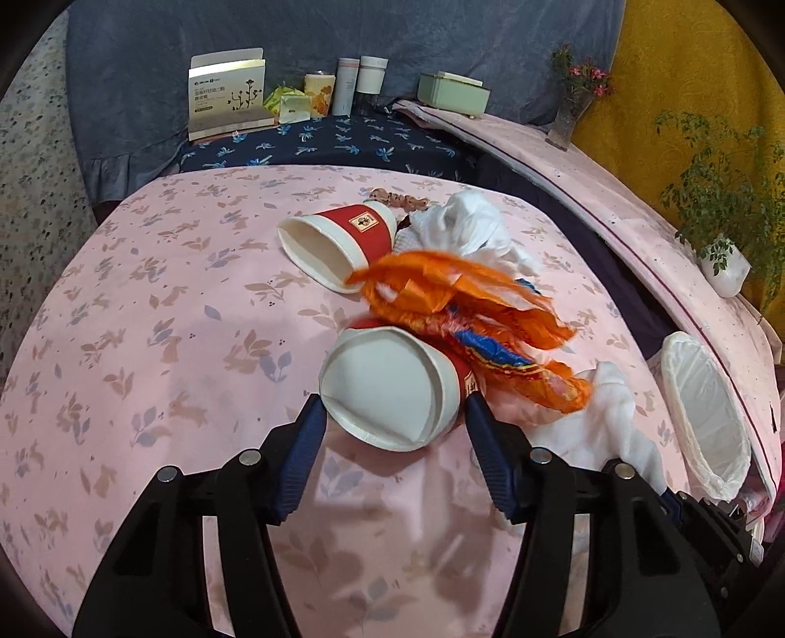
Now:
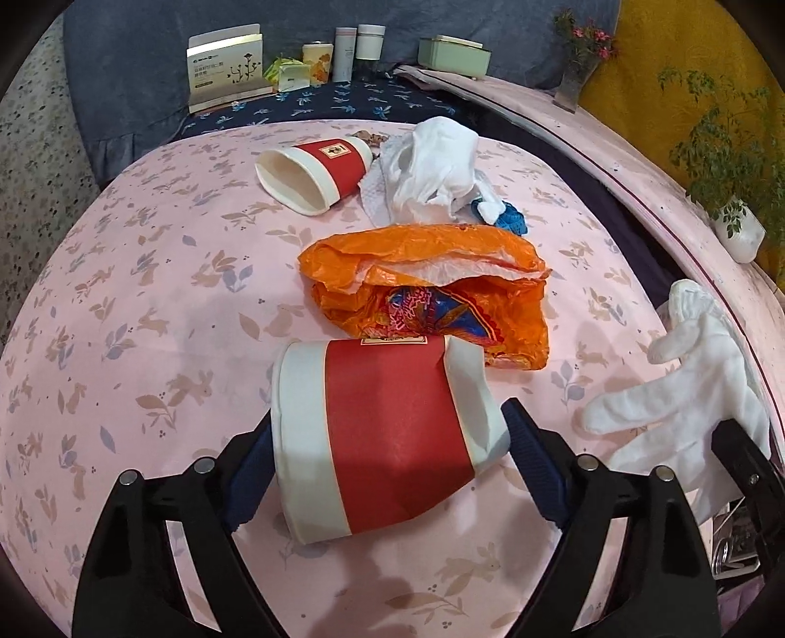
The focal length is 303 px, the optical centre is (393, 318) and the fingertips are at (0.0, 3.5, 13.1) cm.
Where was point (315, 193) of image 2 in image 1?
[347, 272]
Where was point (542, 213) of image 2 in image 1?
[552, 281]
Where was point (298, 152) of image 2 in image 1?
[326, 223]
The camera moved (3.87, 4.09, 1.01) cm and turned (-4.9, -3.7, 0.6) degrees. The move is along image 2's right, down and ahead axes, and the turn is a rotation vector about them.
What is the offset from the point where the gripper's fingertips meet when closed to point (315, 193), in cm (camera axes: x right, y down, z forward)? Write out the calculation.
In image 1: (347, 272)
Lens distortion: too large to triangulate
Estimated depth ≈ 20.7 cm
Right of the camera ≈ -5.8 cm
Down from the camera ≈ -9.4 cm
Offset = (right, down, depth) - fingertips = (-5.8, -9.4, 20.7) - (0.0, 3.5, 13.1) = (-5.8, -12.9, 7.6) cm
Between the fingers? no
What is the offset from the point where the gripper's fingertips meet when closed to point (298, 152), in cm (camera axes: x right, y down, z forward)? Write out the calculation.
In image 1: (326, 223)
Lens distortion: too large to triangulate
Estimated depth ≈ 19.8 cm
Right of the camera ≈ -7.3 cm
Down from the camera ≈ -12.7 cm
Offset = (right, down, depth) - fingertips = (-7.3, -12.7, 19.8) - (0.0, 3.5, 13.1) = (-7.3, -16.2, 6.7) cm
Between the fingers? no
